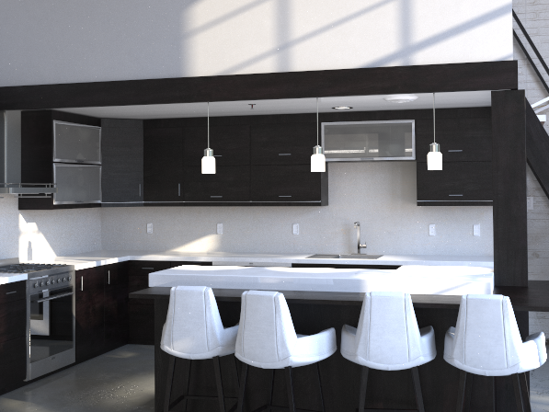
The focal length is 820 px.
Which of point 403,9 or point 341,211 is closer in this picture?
point 403,9

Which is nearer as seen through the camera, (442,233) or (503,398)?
(503,398)

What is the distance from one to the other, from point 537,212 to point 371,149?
1.79 metres

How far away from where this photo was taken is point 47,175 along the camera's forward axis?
7.37 meters

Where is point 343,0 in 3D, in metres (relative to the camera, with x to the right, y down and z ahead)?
(0.50, -1.48, 5.83)

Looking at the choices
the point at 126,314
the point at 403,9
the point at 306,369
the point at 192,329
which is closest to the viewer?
the point at 192,329

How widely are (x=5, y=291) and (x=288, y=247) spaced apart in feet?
10.2

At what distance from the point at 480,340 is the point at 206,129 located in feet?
14.5

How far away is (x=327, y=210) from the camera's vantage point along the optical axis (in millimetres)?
8271

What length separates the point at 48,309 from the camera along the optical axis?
22.1ft

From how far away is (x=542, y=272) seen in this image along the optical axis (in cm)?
809

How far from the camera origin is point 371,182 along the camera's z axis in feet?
26.7

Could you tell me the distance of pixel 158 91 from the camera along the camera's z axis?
621 cm

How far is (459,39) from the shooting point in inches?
221

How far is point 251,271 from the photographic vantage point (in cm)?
573

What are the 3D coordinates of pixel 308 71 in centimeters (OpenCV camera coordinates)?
(25, -98, 588)

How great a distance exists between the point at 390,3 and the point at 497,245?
184 cm

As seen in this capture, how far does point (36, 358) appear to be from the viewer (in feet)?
21.6

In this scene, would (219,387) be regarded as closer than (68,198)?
Yes

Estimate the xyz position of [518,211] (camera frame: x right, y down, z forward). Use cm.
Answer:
(164, 3, 552)

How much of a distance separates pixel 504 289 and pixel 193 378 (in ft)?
7.07

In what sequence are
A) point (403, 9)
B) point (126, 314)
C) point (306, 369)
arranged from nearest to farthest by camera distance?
point (306, 369) → point (403, 9) → point (126, 314)

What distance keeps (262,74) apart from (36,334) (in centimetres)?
277
